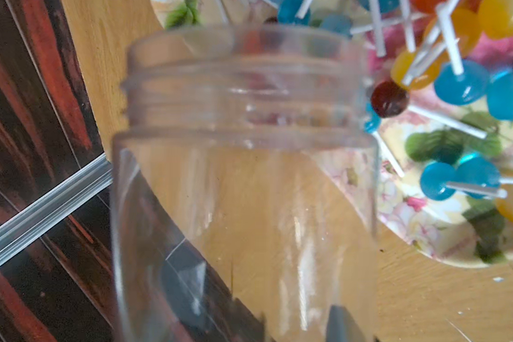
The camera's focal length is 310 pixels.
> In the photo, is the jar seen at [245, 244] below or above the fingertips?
above
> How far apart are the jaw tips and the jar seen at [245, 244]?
roughly 5.3 centimetres
